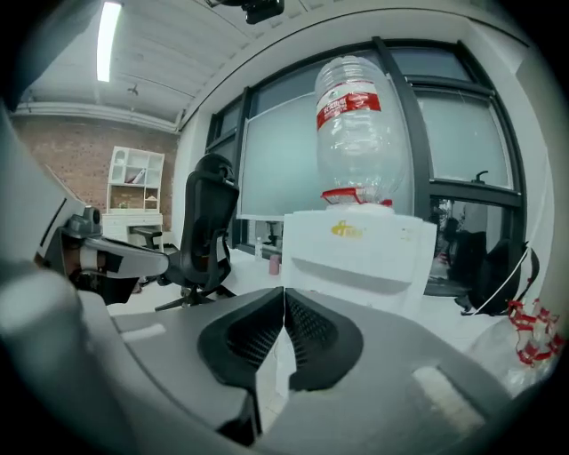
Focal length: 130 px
Question: Relative to the dispenser at (x=356, y=249), how far back does the point at (x=264, y=234) sit? No need to be exact.
Answer: Estimated 1.2m.

